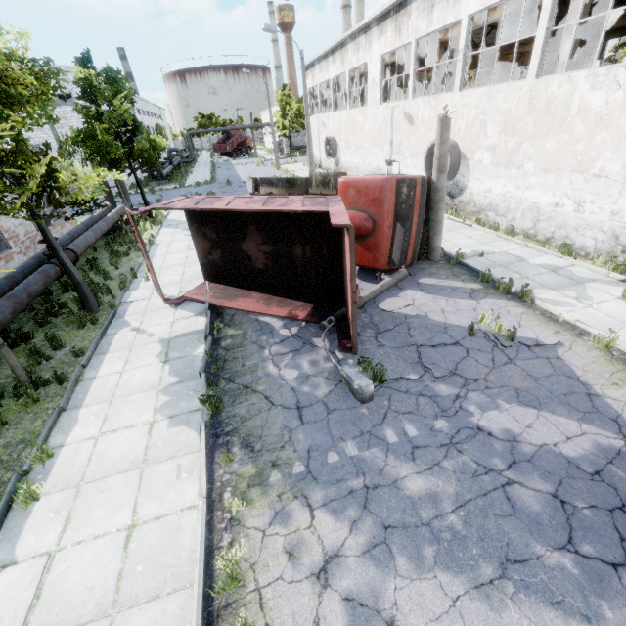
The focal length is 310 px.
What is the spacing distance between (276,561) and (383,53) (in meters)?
25.3

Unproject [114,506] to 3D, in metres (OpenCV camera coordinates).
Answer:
(-3.10, 3.03, 4.90)

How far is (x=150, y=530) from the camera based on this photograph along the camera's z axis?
455cm

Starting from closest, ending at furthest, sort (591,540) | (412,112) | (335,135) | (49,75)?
1. (591,540)
2. (49,75)
3. (412,112)
4. (335,135)

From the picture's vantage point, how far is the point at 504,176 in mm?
13094

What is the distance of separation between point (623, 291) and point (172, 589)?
38.7ft

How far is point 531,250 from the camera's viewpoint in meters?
11.7

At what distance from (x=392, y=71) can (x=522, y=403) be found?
4365 centimetres

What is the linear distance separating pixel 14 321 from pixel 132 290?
12.2ft

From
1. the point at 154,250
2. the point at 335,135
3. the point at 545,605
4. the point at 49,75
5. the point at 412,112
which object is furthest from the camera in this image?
the point at 335,135

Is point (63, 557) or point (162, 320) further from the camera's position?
point (162, 320)

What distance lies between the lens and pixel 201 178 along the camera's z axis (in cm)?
3950

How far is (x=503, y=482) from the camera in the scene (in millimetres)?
4672

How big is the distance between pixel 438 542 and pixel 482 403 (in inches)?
108

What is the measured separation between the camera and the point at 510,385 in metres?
6.24

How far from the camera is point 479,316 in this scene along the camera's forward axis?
8.10 metres

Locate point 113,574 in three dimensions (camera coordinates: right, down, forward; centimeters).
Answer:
(-263, 345, 413)

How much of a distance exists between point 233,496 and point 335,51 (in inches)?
1287

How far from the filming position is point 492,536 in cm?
411

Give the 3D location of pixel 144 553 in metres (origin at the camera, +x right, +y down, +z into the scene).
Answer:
(-2.32, 3.31, 4.31)

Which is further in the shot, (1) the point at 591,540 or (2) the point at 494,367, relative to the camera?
(2) the point at 494,367

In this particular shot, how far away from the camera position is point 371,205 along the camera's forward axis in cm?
958

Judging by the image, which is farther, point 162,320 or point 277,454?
point 162,320
